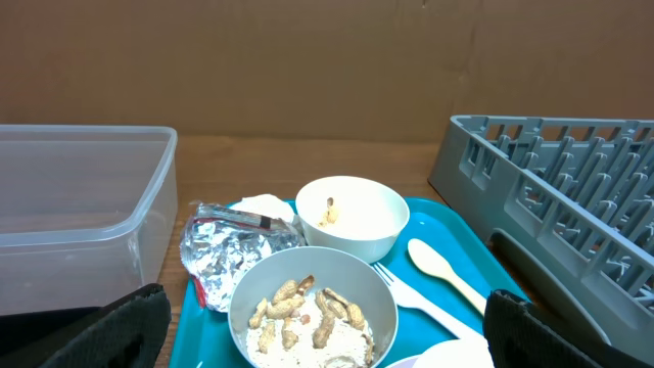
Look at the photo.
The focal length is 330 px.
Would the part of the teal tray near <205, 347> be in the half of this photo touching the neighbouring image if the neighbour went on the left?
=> Yes.
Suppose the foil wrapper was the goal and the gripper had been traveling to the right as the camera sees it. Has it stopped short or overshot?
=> Overshot.
